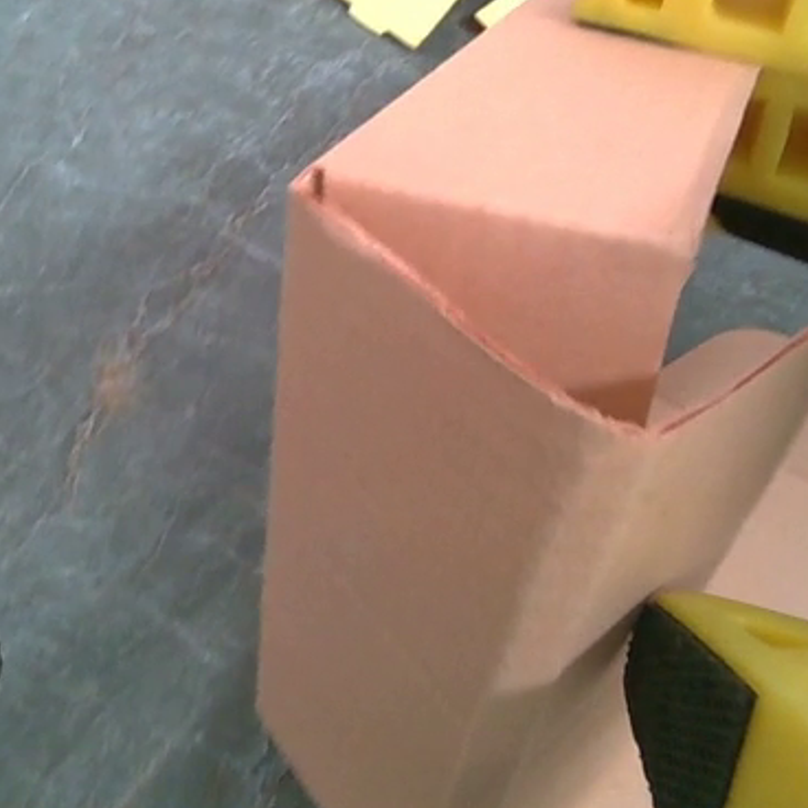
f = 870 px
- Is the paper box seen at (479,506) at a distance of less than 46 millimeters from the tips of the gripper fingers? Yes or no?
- Yes.
